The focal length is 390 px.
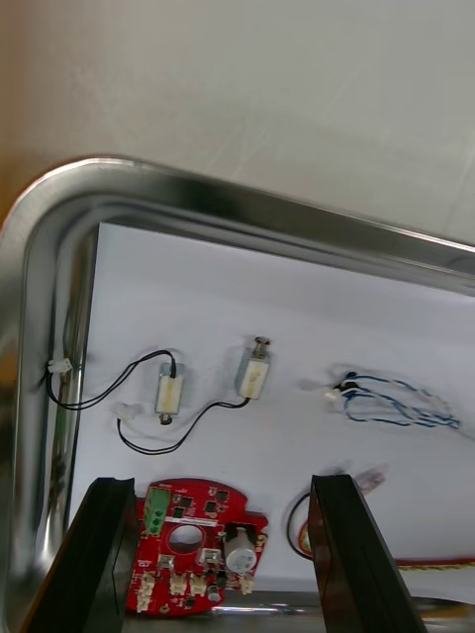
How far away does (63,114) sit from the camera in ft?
0.452

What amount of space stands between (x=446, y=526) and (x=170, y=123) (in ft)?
0.905

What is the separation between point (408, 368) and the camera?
0.631 ft

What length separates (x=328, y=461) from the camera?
20.9cm

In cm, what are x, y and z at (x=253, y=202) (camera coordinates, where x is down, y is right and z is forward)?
(-3.4, 0.8, 12.6)

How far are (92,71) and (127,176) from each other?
0.155 feet

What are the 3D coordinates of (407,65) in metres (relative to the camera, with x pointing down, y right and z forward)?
(-0.090, 0.067, 0.144)

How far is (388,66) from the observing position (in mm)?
143

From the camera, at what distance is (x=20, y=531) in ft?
0.581

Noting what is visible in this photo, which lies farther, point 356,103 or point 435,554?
point 435,554

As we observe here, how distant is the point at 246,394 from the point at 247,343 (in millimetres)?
23

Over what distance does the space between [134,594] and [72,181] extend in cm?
22.0

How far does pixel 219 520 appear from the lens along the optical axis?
21.0 cm

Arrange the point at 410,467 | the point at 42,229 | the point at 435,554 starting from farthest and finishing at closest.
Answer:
the point at 435,554 > the point at 410,467 > the point at 42,229

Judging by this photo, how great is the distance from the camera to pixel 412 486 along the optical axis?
0.731ft

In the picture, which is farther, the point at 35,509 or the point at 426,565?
the point at 426,565

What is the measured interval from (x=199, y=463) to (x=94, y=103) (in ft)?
0.552

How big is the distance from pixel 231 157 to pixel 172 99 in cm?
2.9

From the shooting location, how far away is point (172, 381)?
180 millimetres

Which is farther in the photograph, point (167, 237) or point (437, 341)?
point (437, 341)

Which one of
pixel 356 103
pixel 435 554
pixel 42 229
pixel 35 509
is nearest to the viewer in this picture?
pixel 42 229

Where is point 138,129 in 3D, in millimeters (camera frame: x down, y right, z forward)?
(-65, -33, 142)

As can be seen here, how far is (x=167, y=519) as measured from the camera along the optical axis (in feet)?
0.672
